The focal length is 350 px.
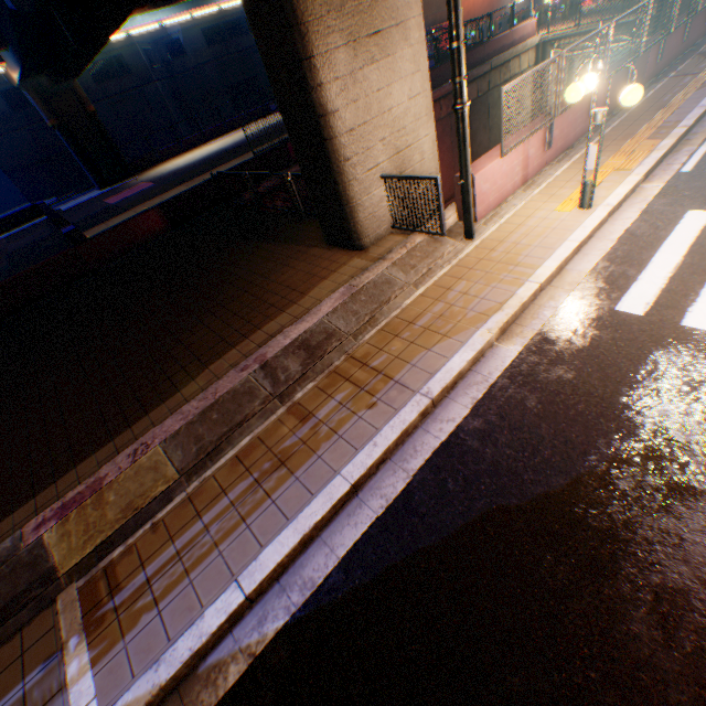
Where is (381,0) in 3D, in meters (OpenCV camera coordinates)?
(0.48, -6.02, 6.03)

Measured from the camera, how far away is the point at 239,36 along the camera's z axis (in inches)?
1599

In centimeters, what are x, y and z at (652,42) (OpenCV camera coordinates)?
(843, -874, 994)

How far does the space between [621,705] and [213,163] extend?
2717cm

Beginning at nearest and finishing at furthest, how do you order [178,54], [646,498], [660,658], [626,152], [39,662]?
1. [660,658]
2. [646,498]
3. [39,662]
4. [626,152]
5. [178,54]

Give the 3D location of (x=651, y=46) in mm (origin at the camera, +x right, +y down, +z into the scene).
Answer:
(8447, -8665, 9992)

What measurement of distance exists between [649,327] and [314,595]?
5308mm

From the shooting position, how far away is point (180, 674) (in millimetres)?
3252

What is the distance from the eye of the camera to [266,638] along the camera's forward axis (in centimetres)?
337

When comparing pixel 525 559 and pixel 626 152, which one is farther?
pixel 626 152

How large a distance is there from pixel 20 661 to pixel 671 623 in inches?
238

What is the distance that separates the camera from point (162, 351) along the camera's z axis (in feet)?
23.3

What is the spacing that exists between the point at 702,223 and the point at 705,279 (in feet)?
5.53

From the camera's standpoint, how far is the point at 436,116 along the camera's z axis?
19.9 meters

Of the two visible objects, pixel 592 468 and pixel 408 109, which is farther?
pixel 408 109

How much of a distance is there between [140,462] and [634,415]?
6.26 m

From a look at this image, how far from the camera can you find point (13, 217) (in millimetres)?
25859

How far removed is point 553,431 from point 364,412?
7.42ft

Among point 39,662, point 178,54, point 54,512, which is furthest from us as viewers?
point 178,54

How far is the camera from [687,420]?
3746 millimetres

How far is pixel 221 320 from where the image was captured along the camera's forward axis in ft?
24.1

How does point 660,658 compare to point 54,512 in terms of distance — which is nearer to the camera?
point 660,658

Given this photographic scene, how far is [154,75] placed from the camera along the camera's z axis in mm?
36594
